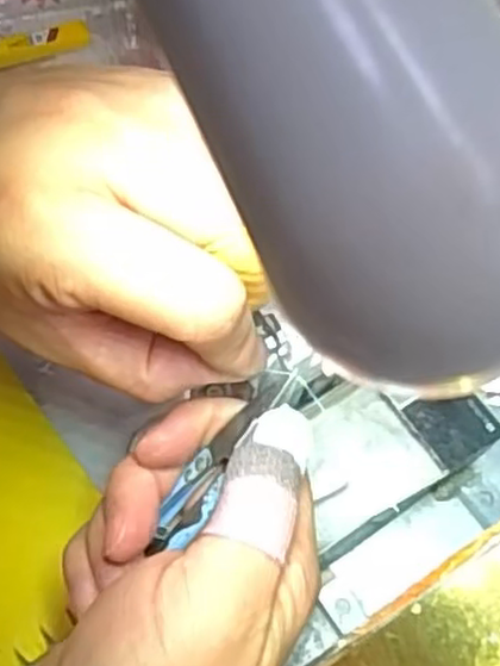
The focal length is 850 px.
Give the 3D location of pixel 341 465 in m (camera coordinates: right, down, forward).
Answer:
(0.035, 0.051, 0.337)

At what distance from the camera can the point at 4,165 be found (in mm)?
174

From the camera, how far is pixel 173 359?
0.216 metres

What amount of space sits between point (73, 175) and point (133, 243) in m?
0.019

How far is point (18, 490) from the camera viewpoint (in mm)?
333

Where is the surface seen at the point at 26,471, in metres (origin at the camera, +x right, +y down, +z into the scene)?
(-0.089, 0.054, 0.336)

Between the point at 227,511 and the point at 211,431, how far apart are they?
35 millimetres

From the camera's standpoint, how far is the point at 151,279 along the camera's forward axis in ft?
0.576

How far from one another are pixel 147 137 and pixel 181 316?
0.040 metres

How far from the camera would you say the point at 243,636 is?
0.195m

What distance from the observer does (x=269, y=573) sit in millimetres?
203

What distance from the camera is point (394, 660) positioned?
0.537 feet

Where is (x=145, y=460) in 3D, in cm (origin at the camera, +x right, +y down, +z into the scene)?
(-2.9, 3.4, 23.3)

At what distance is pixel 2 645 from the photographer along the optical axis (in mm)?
311

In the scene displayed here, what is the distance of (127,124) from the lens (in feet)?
0.594
